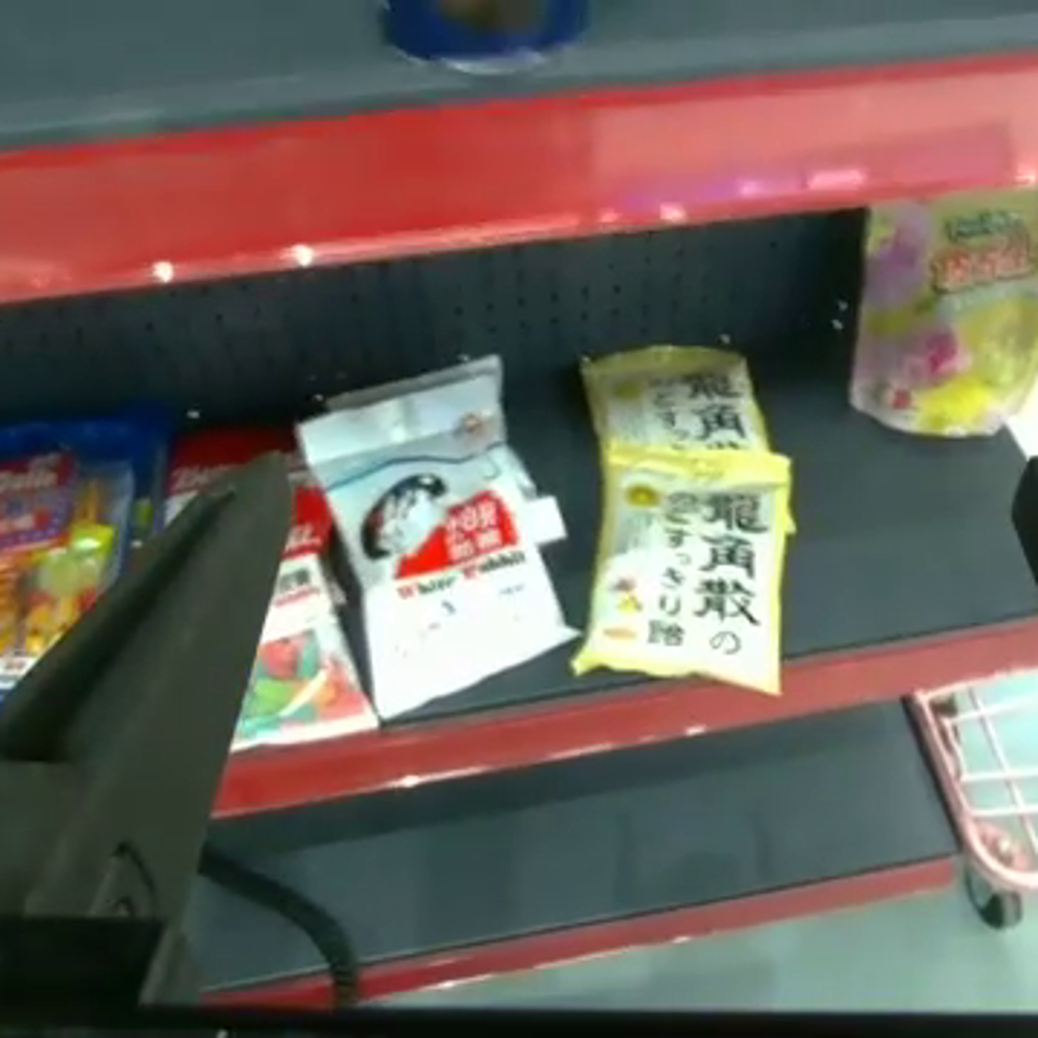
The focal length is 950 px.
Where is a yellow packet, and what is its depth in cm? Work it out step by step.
Pixel: (699, 503)
Opposite edges: (602, 553), (779, 574)
Span in the image = √((779 − 602)² + (574 − 553)²) = 178 px
Physical span ≈ 12.2 cm
Depth = focal length × physical span ÷ span in the image = 950 × 12.2 ÷ 178 = 65.1 cm
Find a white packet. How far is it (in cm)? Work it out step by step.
Pixel: (402, 457)
Opposite edges: (386, 401), (479, 680)
Span in the image = √((479 − 386)² + (680 − 401)²) = 294 px
Physical span ≈ 21.0 cm
Depth = focal length × physical span ÷ span in the image = 950 × 21.0 ÷ 294 = 67.9 cm
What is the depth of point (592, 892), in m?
0.936
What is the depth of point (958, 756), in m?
1.028
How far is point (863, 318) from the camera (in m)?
0.725
